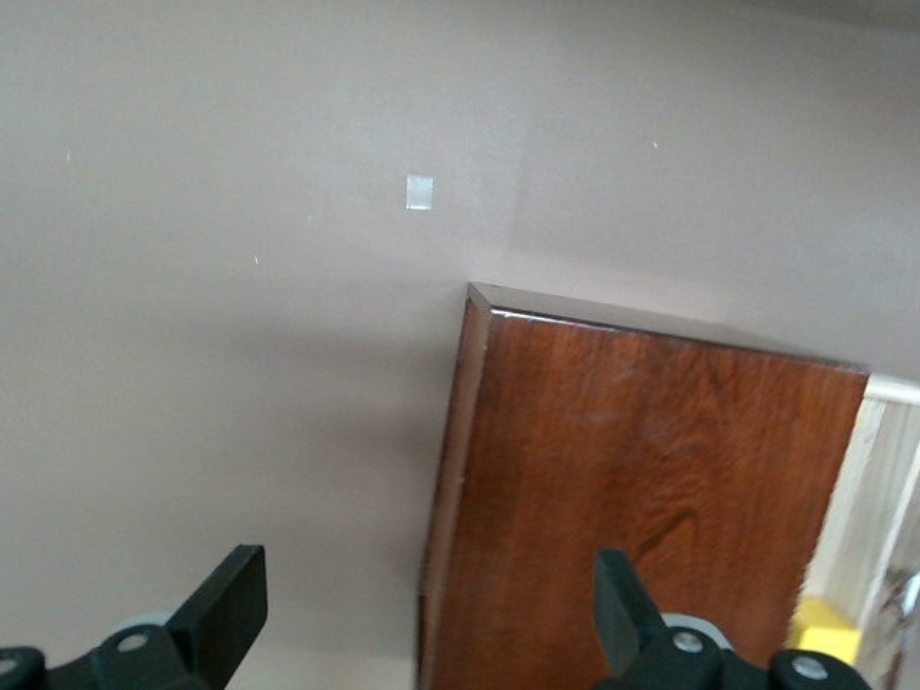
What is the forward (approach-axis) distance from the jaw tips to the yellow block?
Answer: 27.2 cm
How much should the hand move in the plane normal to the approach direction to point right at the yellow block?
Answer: right 30.3 cm; down 18.9 cm
